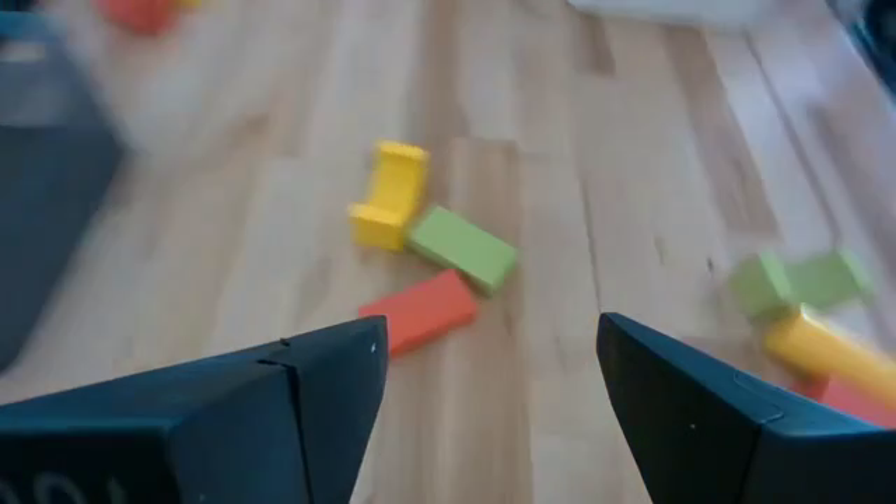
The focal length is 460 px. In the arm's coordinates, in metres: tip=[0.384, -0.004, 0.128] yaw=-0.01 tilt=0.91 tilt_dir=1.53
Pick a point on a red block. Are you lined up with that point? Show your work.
Red block: at (417, 311)
Spot straight below the gripper: (461, 443)
Gap right in the picture: about -0.024 m
Gap up in the picture: about 0.064 m
Picture right, in the arm's axes = (cos(yaw), sin(yaw)) = (cos(-0.01), sin(-0.01)) = (1.000, -0.010)
Picture up, in the arm's axes = (-sin(yaw), cos(yaw)) = (0.010, 1.000)
Move = gap right * picture right + gap up * picture up = -0.024 * (1.000, -0.010) + 0.064 * (0.010, 1.000) = (-0.023, 0.064) m
New position = tip + move = (0.384, -0.004) + (-0.023, 0.064) = (0.361, 0.060) m
Length of the move = sqrt((-0.023)^2 + 0.064^2) = 0.068 m
Lined up (within 0.02 m)? 0.068 >= 0.02, so no
